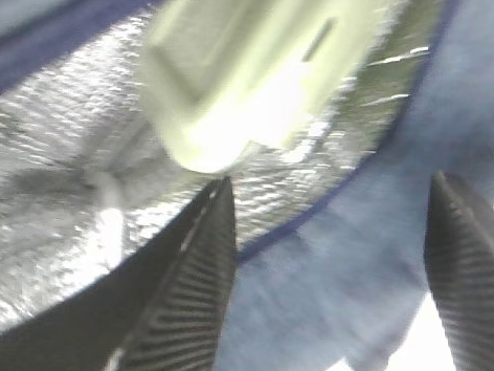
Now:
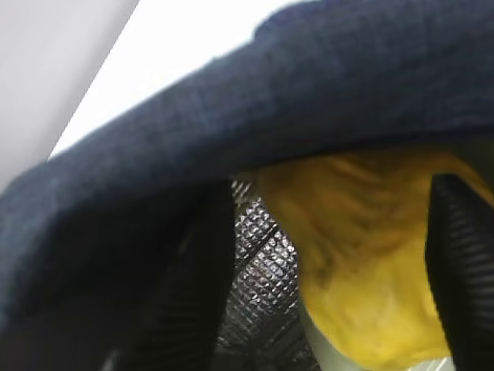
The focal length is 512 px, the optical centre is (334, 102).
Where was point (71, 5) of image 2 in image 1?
out of view
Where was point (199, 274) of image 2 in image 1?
on the gripper
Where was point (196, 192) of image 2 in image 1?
on the gripper
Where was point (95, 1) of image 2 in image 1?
out of view
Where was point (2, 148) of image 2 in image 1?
out of view
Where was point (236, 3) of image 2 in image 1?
out of view
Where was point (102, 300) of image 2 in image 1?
on the gripper
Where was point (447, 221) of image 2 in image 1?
on the gripper
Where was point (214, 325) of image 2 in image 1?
on the gripper
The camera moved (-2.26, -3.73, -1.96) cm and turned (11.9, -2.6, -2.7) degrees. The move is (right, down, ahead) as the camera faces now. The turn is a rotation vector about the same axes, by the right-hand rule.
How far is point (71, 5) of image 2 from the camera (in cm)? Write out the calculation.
Same point in image 1: out of view, so can't triangulate
Estimated depth: about 64.5 cm
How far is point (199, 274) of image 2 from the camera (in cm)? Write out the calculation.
Same point in image 1: it moves with the camera, so can't triangulate
Estimated depth: about 9.2 cm
